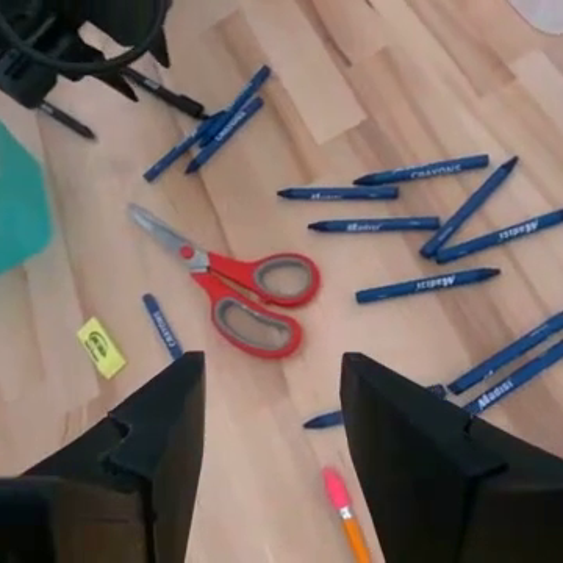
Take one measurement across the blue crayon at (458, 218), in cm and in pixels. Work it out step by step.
True size ≈ 8.8 cm
Endpoints: (423, 256), (517, 157)
Size in the image = √((517 - 423)² + (256 - 157)²) = 137 px
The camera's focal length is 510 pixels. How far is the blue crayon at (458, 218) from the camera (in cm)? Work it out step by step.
Depth = focal length × true size / size in the image = 510 × 8.8 / 137 = 32.8 cm
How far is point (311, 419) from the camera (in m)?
0.322
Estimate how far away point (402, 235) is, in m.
0.341
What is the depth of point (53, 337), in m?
0.422
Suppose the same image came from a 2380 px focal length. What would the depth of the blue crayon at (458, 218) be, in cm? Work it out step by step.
Depth = focal length × true size / size in the image = 2380 × 8.8 / 137 = 152.9 cm
